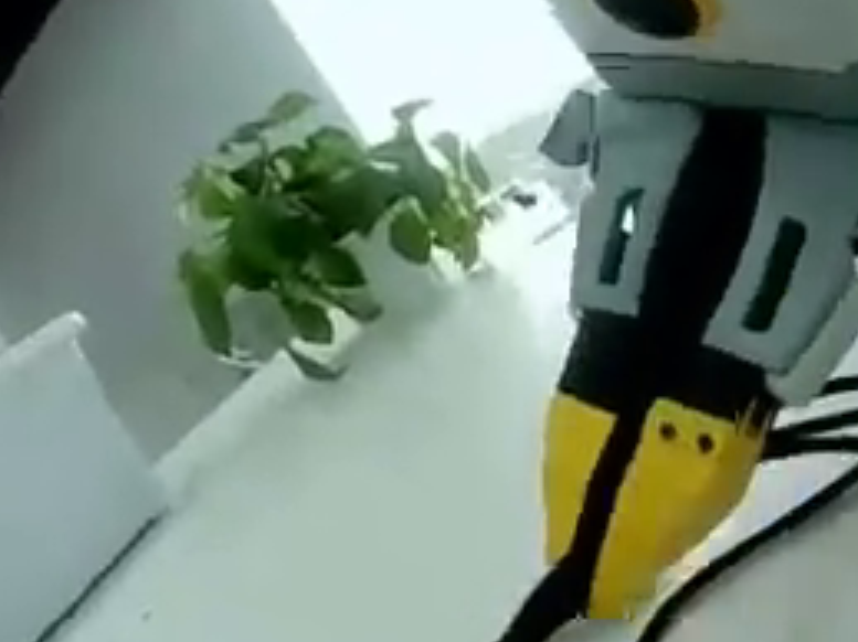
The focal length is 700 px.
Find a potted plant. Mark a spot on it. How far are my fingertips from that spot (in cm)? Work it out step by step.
Where the fingertips would meet: pixel (427, 635), depth: about 12.4 cm
Potted plant: pixel (319, 220), depth: about 79.1 cm
Ahead = object depth - fingertip depth = 79.1 - 12.4 = 66.7 cm
Right of the fingertips: about -13.9 cm
Down from the fingertips: about -22.0 cm
Straight-line distance = sqrt(ahead^2 + right^2 + down^2) = sqrt(66.7^2 + (-13.9)^2 + (-22.0)^2) = 71.6 cm
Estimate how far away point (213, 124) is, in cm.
268.7
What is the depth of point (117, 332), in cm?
340.4
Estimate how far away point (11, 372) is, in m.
0.600
